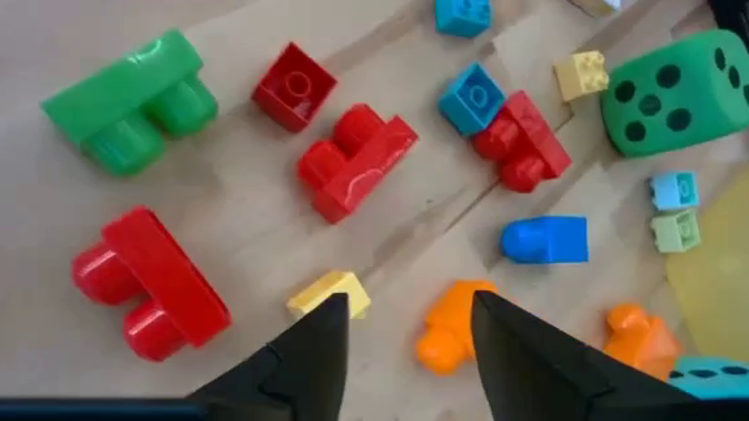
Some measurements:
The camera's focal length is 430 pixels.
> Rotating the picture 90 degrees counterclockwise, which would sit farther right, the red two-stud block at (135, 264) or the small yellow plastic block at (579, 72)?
The red two-stud block
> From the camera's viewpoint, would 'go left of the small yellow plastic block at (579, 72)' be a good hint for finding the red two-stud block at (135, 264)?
Yes
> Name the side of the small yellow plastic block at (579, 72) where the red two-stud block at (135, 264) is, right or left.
Left
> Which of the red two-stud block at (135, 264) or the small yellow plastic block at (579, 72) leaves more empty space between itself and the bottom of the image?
The small yellow plastic block
